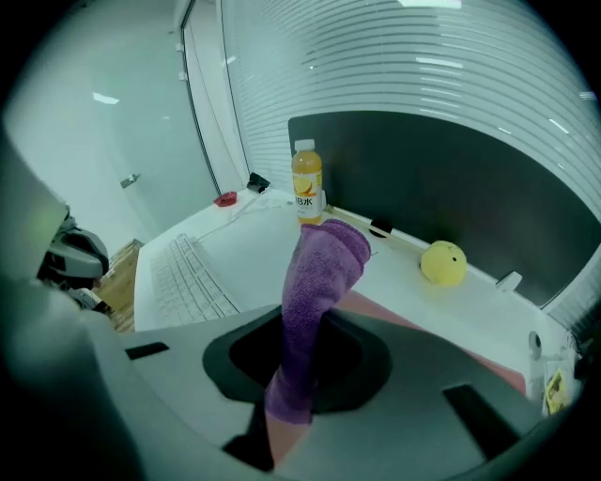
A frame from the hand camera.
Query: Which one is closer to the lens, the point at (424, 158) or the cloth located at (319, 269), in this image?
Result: Going with the cloth located at (319, 269).
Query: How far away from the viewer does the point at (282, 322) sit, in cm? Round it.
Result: Its depth is about 9 cm.
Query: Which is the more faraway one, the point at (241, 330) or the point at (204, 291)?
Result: The point at (204, 291) is deeper.
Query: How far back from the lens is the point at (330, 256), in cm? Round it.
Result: I'd say 9 cm.
